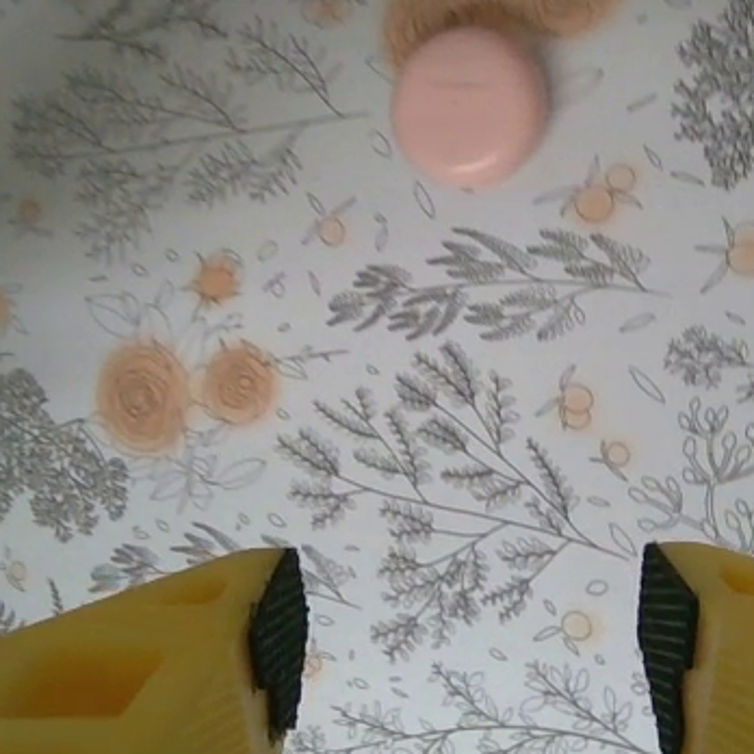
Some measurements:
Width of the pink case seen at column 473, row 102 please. 4.9 centimetres
